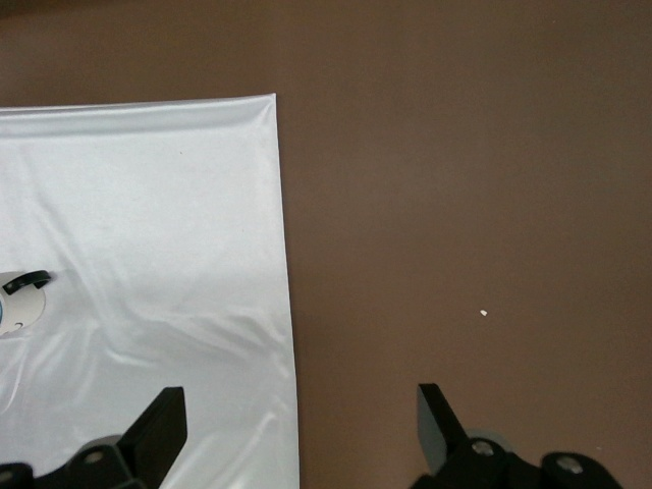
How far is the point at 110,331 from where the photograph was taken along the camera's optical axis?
607 mm

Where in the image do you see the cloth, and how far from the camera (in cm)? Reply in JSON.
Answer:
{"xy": [143, 205], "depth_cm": 59.6}

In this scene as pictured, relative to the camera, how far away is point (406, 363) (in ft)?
2.018

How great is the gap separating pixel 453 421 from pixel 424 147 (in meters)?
0.531

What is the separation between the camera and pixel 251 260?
60.3 cm

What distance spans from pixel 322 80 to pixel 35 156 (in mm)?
447

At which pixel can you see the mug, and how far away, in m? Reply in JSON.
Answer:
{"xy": [21, 311], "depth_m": 0.572}

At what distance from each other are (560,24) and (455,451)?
694 mm

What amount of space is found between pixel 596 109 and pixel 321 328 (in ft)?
1.764

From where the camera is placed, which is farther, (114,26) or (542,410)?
(542,410)

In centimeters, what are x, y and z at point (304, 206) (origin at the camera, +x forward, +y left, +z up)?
(60.0, 3.7, 6.0)

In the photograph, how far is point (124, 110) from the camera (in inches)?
23.04

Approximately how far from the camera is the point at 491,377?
61.8 cm

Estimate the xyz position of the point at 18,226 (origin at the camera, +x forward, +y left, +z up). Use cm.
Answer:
(59.3, 47.1, 3.0)

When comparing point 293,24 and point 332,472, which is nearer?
point 293,24

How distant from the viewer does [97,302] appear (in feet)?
1.983

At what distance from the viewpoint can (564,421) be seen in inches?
24.52

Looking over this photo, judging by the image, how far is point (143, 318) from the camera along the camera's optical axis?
0.607 meters
